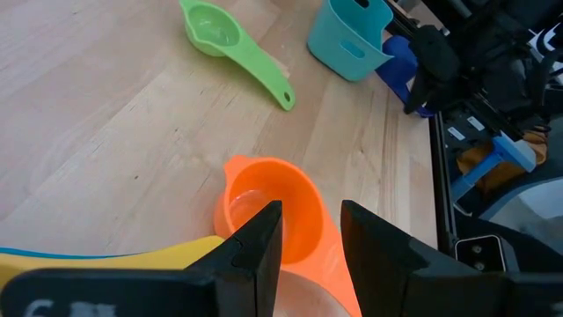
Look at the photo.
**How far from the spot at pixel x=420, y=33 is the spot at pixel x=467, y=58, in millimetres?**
69

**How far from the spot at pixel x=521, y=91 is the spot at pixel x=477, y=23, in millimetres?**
97

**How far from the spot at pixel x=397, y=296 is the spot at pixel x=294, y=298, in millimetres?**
151

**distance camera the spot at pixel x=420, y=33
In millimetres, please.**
337

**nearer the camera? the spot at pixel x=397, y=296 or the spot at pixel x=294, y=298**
spot at pixel x=397, y=296

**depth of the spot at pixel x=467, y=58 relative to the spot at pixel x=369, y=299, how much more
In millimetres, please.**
269

